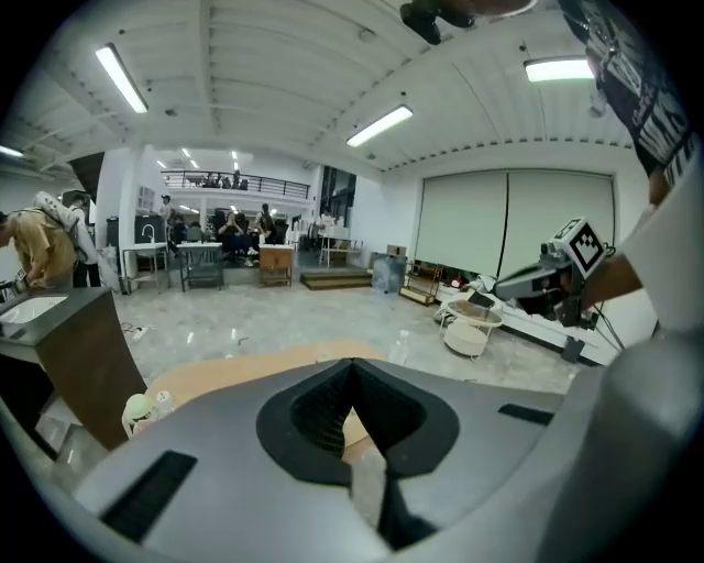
Tell me the distance from the viewpoint to the spot at (277, 238).
A. 26.99 m
B. 13.80 m
C. 7.06 m
D. 3.61 m
D
Any idea how far the spot at (239, 221) is from the spot at (289, 331)?
A. 3.14 m
B. 2.17 m
C. 1.50 m
D. 4.55 m
A
Estimate the distance from the camera to the spot at (289, 331).
A. 11.74 m
B. 1.66 m
C. 3.19 m
D. 6.12 m
B
